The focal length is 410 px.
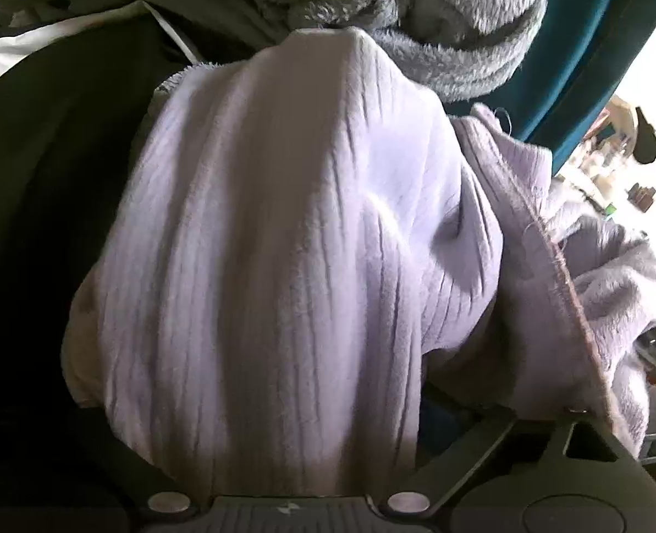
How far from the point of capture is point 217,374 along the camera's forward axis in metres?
0.083

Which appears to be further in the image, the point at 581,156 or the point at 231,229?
the point at 581,156

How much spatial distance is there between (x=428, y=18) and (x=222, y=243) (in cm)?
17.8

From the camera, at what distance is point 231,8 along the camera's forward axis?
211mm

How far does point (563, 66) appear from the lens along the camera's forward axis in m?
0.264

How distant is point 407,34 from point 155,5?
0.161 meters

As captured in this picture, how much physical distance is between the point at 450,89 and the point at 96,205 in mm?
196

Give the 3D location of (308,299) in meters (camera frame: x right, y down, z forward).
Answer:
(-0.004, 0.007, 0.082)

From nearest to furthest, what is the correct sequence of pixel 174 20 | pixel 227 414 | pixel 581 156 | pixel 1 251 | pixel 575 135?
pixel 227 414 → pixel 1 251 → pixel 174 20 → pixel 575 135 → pixel 581 156

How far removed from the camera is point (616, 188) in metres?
0.712

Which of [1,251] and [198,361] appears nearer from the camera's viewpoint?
[198,361]

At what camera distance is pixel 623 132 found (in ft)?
2.332

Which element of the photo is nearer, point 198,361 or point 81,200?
point 198,361

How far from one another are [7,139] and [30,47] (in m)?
0.079

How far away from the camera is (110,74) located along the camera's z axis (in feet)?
0.634

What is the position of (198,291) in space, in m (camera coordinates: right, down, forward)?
(-0.028, 0.005, 0.085)

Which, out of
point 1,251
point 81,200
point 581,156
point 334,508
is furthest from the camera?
point 581,156

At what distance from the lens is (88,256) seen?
176 millimetres

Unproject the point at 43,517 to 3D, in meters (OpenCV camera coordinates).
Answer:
(-0.046, 0.041, 0.045)

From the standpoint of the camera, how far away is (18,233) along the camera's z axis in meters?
0.152

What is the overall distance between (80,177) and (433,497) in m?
0.203

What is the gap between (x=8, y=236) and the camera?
148 mm

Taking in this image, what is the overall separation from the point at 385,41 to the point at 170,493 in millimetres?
215
